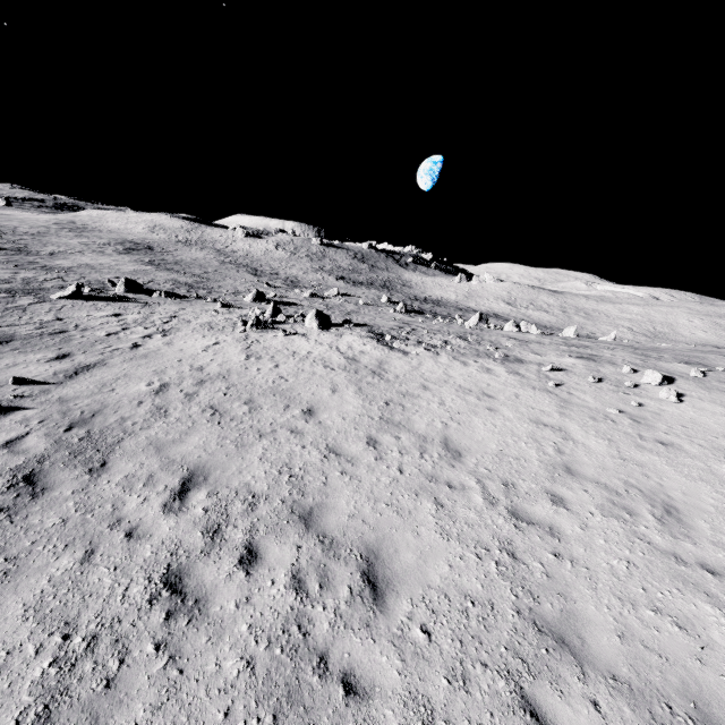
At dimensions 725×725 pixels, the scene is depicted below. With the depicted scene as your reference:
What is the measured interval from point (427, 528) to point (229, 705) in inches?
145

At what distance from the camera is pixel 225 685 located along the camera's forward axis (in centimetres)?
400

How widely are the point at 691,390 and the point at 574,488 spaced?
27.4ft

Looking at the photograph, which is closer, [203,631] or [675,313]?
[203,631]

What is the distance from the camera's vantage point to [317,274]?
74.2m

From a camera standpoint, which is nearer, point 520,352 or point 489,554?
point 489,554

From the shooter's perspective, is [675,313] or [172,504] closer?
[172,504]

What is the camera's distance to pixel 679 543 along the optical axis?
622 cm

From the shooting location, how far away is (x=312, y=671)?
4199 millimetres

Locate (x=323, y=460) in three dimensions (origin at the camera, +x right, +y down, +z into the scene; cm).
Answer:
(-88, 221, 819)

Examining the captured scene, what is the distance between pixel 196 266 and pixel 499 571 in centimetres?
6123

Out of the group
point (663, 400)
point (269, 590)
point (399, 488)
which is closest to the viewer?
point (269, 590)

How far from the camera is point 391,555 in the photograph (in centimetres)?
581

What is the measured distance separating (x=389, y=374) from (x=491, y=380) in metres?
3.82

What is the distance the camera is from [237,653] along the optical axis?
170 inches

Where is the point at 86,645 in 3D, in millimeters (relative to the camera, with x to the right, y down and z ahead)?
(-3246, 3326, 4266)

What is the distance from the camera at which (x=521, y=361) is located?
51.9 ft

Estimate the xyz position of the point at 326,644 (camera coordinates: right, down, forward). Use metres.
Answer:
(-0.44, 3.49, 4.49)

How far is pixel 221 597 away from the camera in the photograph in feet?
16.2

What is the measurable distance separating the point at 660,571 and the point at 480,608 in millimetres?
3137

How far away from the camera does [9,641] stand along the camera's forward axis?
13.9ft

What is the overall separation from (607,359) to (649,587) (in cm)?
1283

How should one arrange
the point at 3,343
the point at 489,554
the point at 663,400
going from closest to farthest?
the point at 489,554
the point at 663,400
the point at 3,343
